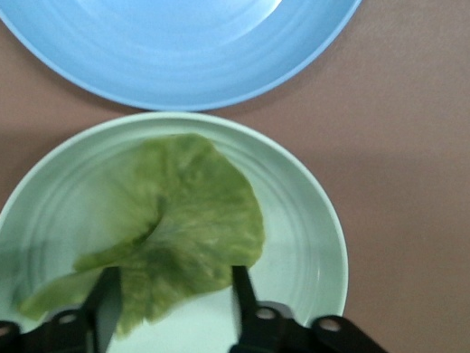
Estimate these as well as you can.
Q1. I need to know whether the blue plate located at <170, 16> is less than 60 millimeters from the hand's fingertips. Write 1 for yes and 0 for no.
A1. 0

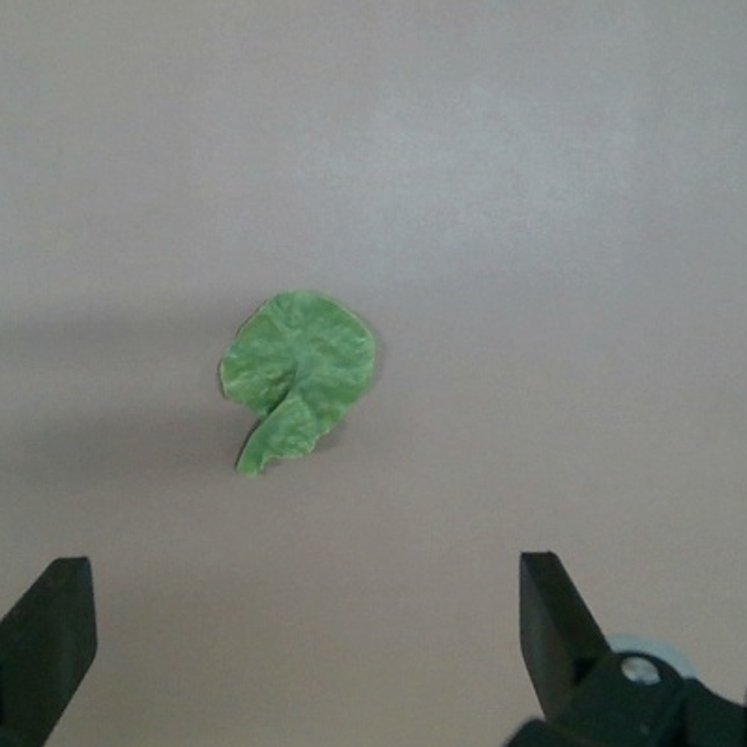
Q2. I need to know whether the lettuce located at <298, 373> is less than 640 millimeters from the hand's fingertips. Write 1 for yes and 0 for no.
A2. 1

